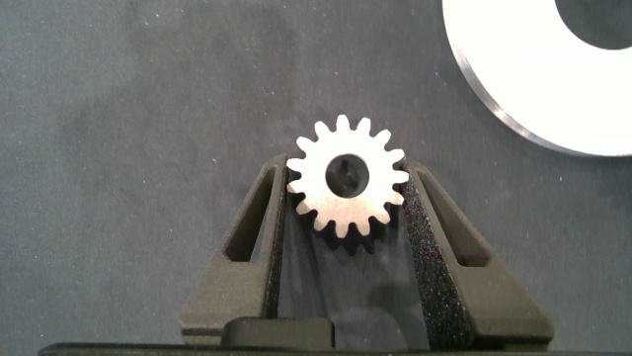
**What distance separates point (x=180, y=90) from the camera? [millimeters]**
133 millimeters

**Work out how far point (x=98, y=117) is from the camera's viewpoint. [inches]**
5.2 inches

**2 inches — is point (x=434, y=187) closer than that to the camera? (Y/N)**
N

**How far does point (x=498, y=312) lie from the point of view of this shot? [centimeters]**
6.6 centimeters

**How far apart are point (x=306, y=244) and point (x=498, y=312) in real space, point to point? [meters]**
0.079 meters

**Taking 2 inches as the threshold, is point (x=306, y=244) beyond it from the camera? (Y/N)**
Y

